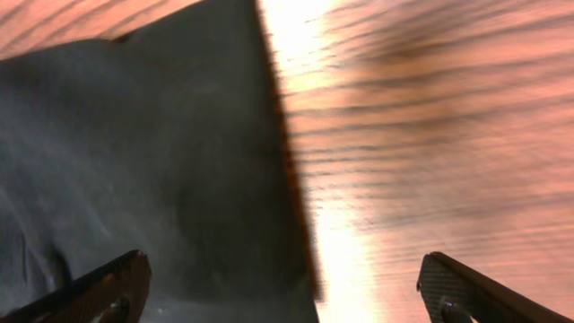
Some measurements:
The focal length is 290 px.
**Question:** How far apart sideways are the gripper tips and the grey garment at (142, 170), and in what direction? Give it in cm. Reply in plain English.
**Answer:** Best guess: 7.5 cm to the left.

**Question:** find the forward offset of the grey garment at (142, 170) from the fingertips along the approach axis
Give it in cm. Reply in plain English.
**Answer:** Something like 6.4 cm.

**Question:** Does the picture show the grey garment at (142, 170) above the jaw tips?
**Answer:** Yes.

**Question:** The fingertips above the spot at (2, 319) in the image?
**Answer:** Yes.

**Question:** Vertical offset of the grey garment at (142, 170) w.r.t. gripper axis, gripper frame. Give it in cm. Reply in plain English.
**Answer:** I'd say 0.3 cm up.

